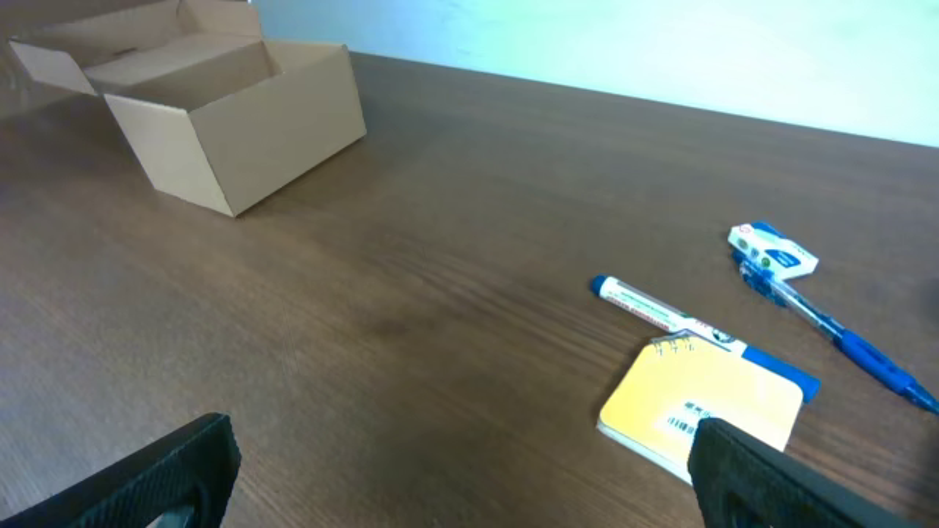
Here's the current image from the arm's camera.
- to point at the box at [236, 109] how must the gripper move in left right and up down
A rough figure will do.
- Approximately 201 mm to the left and 22 mm up.
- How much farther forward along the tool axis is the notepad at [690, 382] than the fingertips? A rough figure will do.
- 137 mm ahead.
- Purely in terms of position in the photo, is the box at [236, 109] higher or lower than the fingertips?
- The box at [236, 109] is higher in the photo.
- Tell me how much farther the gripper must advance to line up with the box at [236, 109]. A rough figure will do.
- 356 mm from the fingertips.
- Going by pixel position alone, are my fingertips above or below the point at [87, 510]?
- The fingertips appear above the point at [87, 510] in the photo.
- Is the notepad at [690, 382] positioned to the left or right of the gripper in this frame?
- Easy: right.
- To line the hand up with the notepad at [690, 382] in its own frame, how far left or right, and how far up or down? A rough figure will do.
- The in-plane displacement from the gripper axis to the notepad at [690, 382] amounts to 122 mm to the right and 95 mm down.
